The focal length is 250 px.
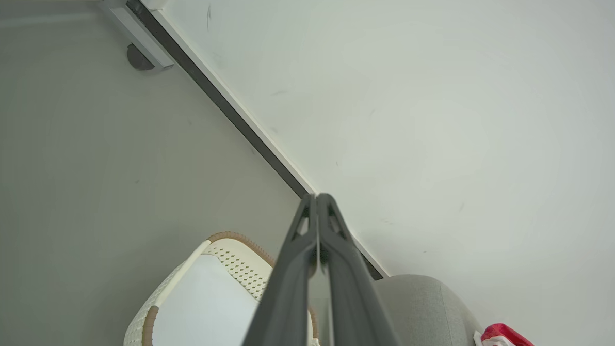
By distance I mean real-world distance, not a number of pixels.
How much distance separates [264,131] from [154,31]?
415mm

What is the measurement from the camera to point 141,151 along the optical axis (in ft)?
1.789

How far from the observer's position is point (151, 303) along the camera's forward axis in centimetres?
30.7

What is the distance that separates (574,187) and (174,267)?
3.444ft

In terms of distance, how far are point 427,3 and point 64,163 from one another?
796 millimetres

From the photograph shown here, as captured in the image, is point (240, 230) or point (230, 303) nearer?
point (230, 303)

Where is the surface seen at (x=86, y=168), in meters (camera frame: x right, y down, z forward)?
(-0.403, -0.009, 0.450)

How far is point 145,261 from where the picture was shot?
451 mm

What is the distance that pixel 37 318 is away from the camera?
1.032 ft

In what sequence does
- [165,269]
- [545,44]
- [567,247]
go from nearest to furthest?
[165,269]
[545,44]
[567,247]

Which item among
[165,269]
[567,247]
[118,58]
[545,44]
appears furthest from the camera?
[567,247]

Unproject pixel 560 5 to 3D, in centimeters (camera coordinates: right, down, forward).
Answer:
(53.6, -35.7, 49.5)

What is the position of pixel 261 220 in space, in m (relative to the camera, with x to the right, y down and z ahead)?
(-0.133, 0.138, 0.722)

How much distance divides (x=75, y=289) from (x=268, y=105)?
607mm

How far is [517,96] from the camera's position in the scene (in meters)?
0.601

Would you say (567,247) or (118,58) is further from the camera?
(567,247)

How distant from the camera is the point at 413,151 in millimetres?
735

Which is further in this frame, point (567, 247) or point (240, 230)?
point (567, 247)

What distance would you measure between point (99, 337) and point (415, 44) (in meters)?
0.836

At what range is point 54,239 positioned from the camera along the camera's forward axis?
370mm

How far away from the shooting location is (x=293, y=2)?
61.9 centimetres

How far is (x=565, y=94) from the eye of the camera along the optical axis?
1.869 feet

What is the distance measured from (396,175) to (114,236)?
724 millimetres
